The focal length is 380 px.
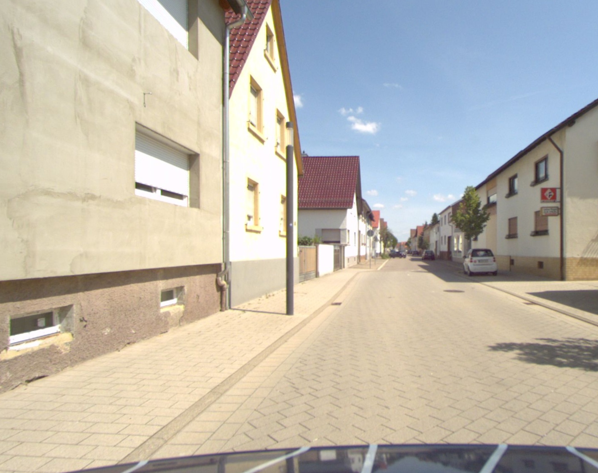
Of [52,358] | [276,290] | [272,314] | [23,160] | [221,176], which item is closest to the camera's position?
[23,160]

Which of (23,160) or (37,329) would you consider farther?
(37,329)

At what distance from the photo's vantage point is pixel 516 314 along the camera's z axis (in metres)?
8.45

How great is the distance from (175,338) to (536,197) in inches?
753

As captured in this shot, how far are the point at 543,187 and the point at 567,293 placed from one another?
8.49 meters

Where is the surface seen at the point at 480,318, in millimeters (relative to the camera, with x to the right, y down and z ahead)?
(4201, 1889, 8066)

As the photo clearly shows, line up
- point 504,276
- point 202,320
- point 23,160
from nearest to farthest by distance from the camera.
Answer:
1. point 23,160
2. point 202,320
3. point 504,276

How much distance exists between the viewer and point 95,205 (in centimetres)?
560

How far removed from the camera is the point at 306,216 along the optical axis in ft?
105

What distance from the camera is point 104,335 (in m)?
5.90

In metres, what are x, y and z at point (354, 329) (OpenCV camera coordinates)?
(1.26, 1.98, 7.96)

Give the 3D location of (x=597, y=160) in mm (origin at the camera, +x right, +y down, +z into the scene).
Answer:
(13230, -3402, 14786)

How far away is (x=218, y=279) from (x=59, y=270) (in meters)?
4.23

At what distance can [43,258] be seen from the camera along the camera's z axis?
485cm

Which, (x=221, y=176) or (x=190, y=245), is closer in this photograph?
(x=190, y=245)

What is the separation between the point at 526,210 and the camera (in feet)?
66.4

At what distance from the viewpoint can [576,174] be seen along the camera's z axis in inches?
593

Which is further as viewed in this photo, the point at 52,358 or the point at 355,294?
the point at 355,294

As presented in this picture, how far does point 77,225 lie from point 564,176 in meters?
17.9

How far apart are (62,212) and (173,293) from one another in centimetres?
278

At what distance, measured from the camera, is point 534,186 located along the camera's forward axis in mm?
18971

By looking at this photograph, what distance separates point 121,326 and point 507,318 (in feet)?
25.0

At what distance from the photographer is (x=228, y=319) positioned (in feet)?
30.1
